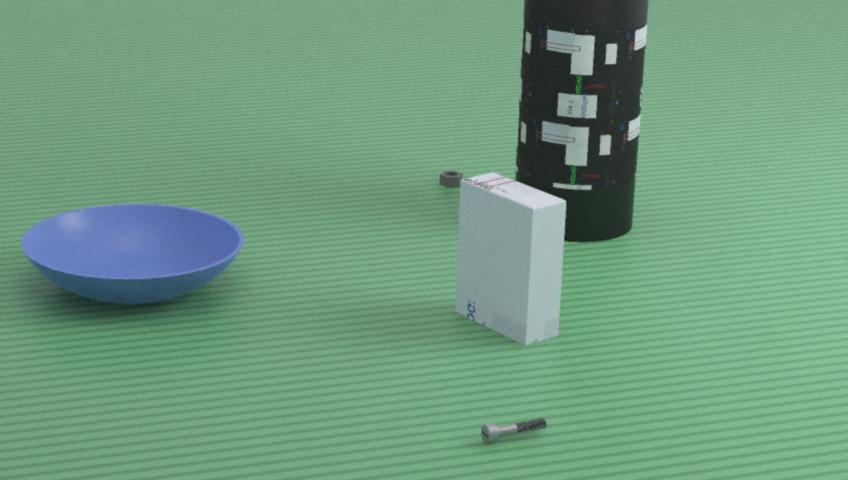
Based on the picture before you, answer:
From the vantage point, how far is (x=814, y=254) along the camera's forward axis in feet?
4.64

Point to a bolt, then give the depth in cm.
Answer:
(496, 432), 110.0 cm

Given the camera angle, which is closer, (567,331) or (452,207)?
(567,331)

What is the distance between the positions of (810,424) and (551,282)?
18.9 cm

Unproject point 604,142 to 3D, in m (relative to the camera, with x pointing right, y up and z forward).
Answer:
(0.128, 0.069, 1.400)

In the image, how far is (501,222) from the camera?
123.4 centimetres

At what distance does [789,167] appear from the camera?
5.277 ft

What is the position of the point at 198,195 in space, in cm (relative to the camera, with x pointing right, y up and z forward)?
(-17.0, 3.4, 149.4)

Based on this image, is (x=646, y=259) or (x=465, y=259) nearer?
(x=465, y=259)

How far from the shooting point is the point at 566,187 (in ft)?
4.63

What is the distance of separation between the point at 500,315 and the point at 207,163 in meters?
0.40

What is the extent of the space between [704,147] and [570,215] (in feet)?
0.91

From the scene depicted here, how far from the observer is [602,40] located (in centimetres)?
137.3

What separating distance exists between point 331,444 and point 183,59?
2.745 feet

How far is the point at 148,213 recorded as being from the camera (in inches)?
53.88

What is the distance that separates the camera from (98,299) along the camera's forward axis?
1266mm

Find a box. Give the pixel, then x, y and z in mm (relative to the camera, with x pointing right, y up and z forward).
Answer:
[510, 257], at (54, -11, 1233)

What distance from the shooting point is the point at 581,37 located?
137.2 cm

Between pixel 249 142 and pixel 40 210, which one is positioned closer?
pixel 40 210
